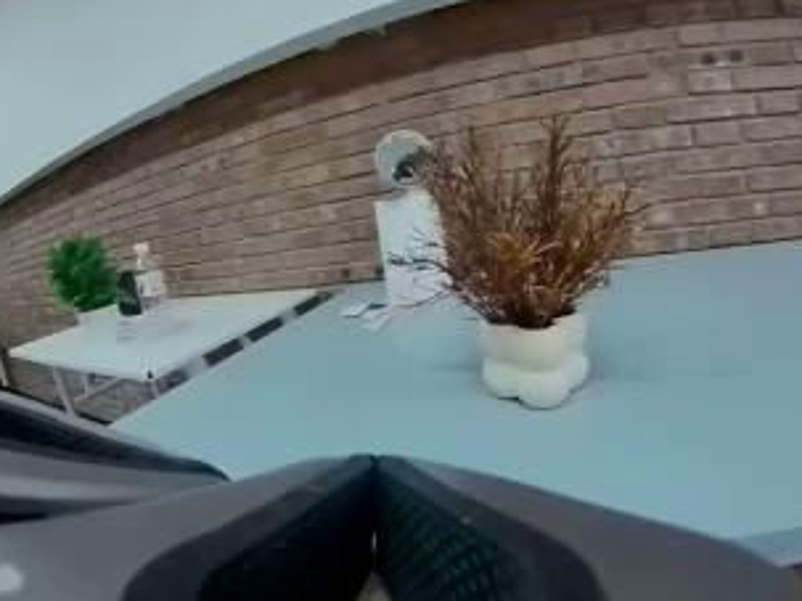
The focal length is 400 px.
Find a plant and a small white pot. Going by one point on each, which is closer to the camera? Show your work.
Plant: pixel (80, 266), depth ≈ 77.0 cm
Small white pot: pixel (533, 369), depth ≈ 33.2 cm
Comparison: 33.2 < 77.0
Answer: small white pot
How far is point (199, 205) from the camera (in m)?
1.25
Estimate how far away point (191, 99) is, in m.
1.19
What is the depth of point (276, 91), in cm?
107.1
